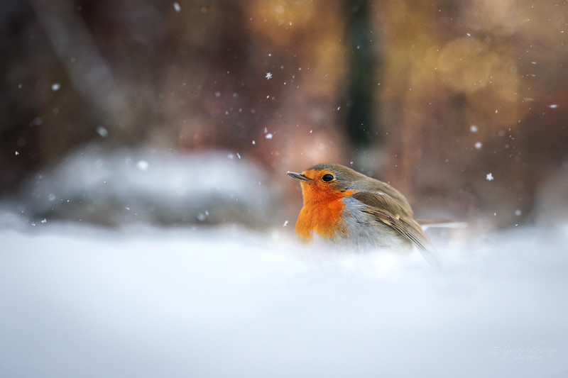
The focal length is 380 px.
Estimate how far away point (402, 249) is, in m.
0.263
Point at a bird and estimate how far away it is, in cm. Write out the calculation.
Location: (358, 213)
Endpoints: (286, 173), (437, 252)
Span in pixels = sqrt((437 - 286)^2 + (252 - 173)^2) = 170 px
Actual span: about 12.0 cm
Depth = focal length * actual span / span in pixels = 380 * 12.0 / 170 = 26.8 cm
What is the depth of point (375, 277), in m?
0.253
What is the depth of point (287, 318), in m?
0.267
